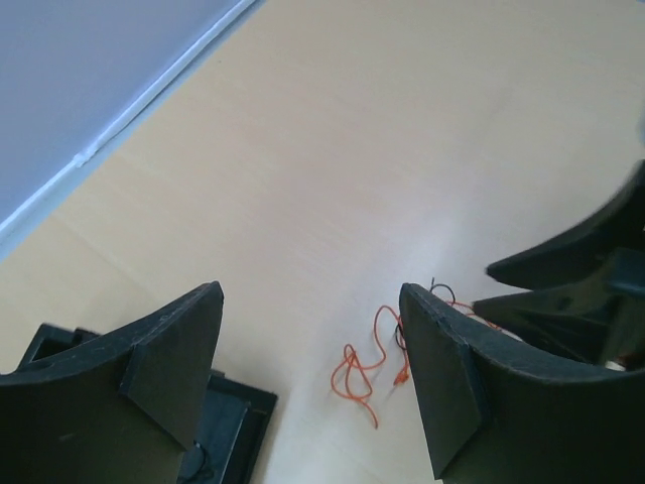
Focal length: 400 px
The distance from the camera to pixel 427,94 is 43.3 cm.
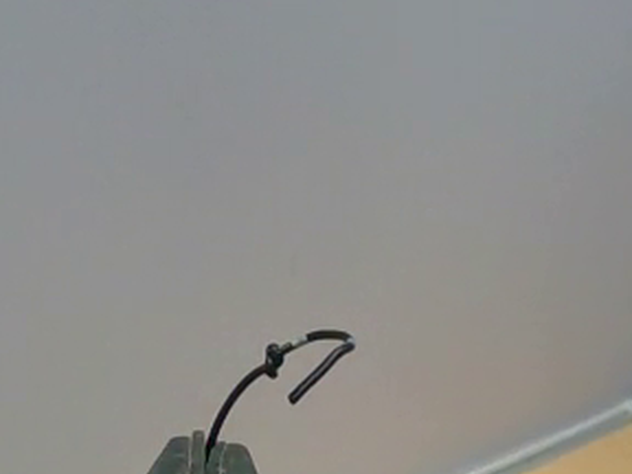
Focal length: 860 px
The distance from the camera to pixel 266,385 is 73.7 cm.
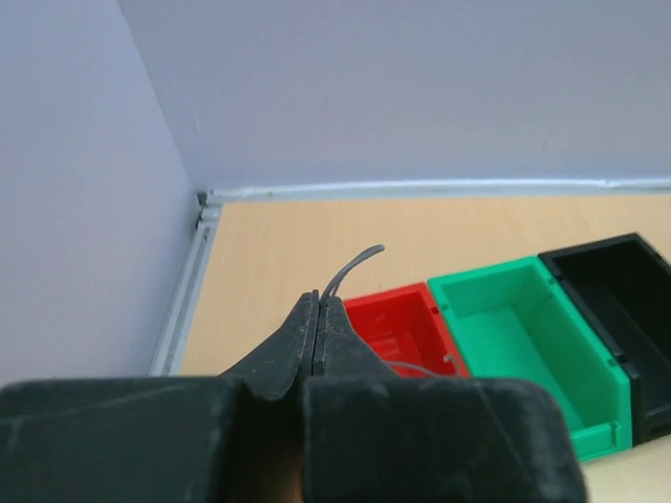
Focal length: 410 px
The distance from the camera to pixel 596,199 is 58.2 cm.
